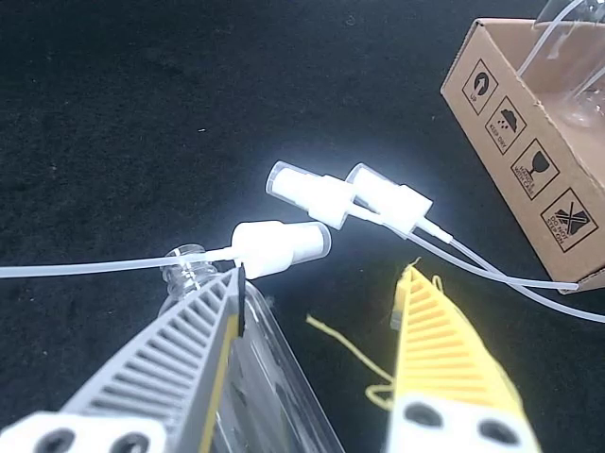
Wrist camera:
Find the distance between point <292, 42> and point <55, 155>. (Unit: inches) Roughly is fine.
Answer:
7 in.
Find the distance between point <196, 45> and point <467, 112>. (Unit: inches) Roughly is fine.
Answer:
7 in.
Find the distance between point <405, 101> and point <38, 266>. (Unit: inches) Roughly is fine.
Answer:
9 in.
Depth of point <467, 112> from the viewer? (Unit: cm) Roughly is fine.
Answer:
26 cm.
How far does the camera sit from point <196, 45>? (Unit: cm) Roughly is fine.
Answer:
29 cm.
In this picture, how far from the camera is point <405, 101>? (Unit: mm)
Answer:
286 mm.
